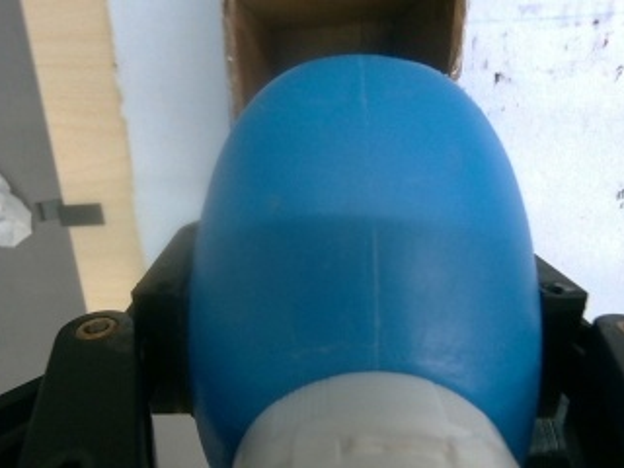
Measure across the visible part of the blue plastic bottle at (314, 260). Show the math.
True size ~ 6.0 cm
Edges: (196, 262), (534, 257)
Size in pixels = sqrt((534 - 196)**2 + (262 - 257)**2) = 338 px
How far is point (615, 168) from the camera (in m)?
0.341
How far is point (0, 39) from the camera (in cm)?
99.0
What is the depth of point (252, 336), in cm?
6.5
